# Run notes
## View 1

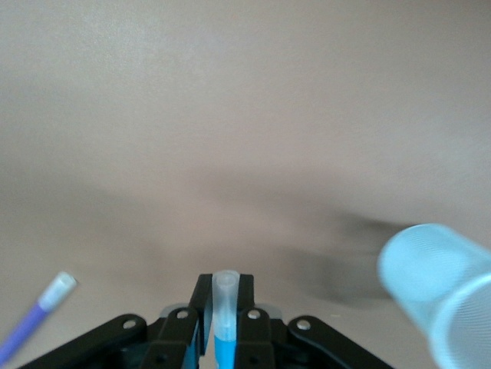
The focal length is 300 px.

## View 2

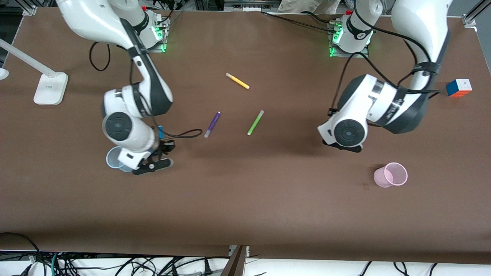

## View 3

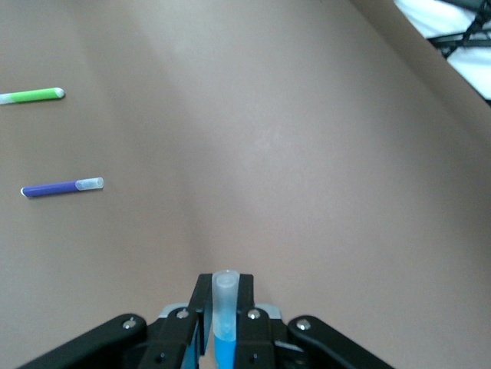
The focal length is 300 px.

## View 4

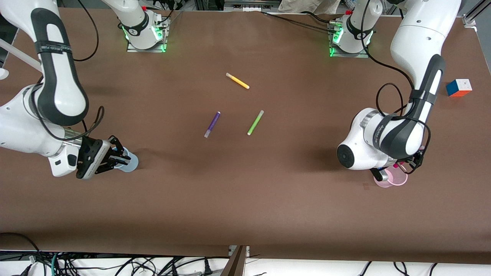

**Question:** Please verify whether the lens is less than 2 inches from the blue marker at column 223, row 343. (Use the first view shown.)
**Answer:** no

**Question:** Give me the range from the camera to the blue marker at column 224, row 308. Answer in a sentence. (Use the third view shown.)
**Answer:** Relative to the camera, the blue marker at column 224, row 308 sits at a depth of 5.8 inches.

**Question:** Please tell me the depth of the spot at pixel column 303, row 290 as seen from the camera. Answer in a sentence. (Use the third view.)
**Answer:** In camera coordinates, the spot at pixel column 303, row 290 has a depth of 13.0 inches.

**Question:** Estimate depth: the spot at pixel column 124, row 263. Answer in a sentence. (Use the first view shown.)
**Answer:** From the look of it, the spot at pixel column 124, row 263 is 11.3 inches from the camera.

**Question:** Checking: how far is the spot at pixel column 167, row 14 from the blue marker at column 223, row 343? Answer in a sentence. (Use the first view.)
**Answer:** Measured point to point, the spot at pixel column 167, row 14 and the blue marker at column 223, row 343 are 9.8 inches apart.

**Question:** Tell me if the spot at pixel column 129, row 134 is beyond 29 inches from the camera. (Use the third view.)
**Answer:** no

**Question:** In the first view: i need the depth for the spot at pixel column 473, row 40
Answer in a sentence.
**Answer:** The spot at pixel column 473, row 40 appears at a camera distance of 9.8 inches.

